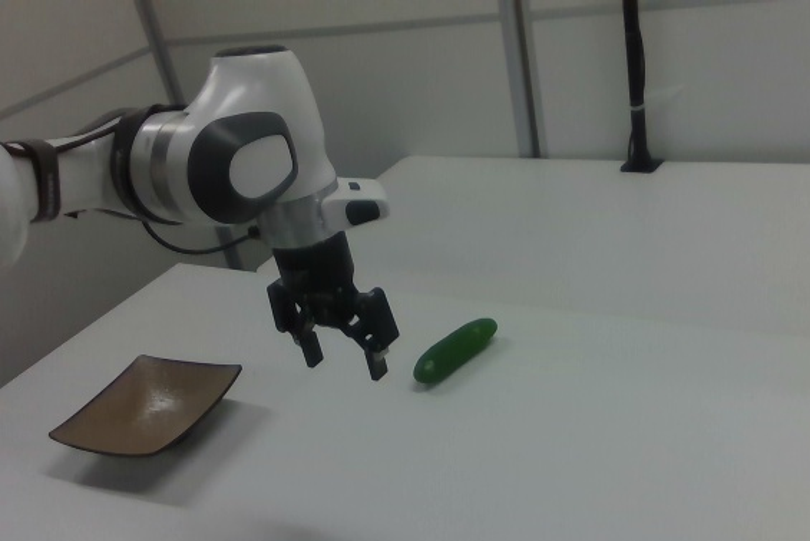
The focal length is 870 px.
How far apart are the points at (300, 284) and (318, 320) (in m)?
0.067
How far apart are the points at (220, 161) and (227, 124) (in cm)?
3.6
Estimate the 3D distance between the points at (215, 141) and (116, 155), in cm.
10.5
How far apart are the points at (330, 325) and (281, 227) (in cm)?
13.2
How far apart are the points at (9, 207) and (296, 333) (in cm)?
41.1
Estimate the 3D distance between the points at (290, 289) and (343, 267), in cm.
5.8
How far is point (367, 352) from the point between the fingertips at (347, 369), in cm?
6.4
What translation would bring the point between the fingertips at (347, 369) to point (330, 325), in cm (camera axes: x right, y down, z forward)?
-1.2, -4.8, -4.4
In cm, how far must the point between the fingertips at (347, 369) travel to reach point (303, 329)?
6.7
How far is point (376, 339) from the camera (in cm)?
88.1
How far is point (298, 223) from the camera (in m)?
0.817
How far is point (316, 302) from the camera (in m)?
0.901
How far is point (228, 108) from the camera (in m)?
0.727
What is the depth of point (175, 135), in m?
0.715
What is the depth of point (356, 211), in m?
0.836
